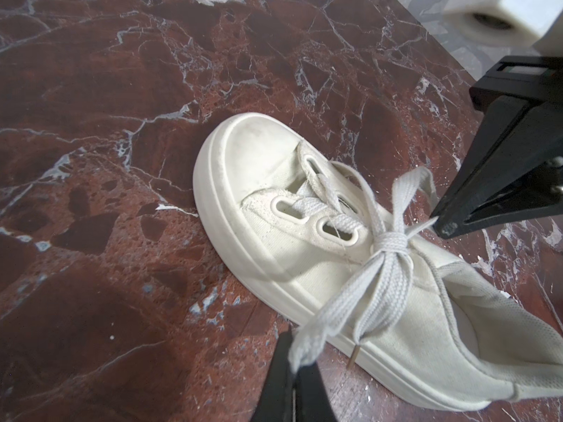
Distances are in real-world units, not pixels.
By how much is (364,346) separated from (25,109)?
10.09 inches

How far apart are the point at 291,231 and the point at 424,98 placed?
1.165ft

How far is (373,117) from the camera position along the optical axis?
293 mm

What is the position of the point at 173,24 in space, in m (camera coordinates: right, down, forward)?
(-0.106, -0.173, 0.240)

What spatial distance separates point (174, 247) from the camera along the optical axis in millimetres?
162

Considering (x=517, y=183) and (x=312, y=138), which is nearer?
(x=517, y=183)

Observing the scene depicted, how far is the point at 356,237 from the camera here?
133 mm

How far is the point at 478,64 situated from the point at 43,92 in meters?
0.72

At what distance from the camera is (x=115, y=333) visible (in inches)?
5.34

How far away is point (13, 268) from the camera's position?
13.3 centimetres

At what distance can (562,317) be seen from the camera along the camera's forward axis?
0.26 metres

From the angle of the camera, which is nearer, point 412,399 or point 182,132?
point 412,399

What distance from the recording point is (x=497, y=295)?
0.441 ft

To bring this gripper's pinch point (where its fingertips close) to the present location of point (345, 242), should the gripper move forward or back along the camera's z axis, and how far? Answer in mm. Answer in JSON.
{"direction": "forward", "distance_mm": 40}

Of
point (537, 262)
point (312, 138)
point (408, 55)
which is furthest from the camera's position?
point (408, 55)

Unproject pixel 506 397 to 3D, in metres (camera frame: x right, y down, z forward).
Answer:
(0.117, 0.090, 0.116)

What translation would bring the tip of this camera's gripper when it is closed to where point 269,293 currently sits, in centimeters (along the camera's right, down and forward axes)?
(-1.2, -0.2, 5.7)

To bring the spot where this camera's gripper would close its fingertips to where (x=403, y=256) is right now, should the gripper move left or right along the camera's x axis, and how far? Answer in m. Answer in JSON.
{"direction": "right", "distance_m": 0.059}

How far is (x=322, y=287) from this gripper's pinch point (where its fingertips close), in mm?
46

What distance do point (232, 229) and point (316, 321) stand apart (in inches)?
2.87

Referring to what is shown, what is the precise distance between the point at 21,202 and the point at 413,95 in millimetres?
436

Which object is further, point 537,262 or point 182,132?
point 537,262

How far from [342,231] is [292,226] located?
30mm

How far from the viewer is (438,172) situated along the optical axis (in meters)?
0.29

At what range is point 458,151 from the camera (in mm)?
331

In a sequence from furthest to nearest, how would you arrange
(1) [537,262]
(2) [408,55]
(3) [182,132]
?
(2) [408,55], (1) [537,262], (3) [182,132]

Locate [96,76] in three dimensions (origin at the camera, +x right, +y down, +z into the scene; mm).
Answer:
(-143, -98, 192)
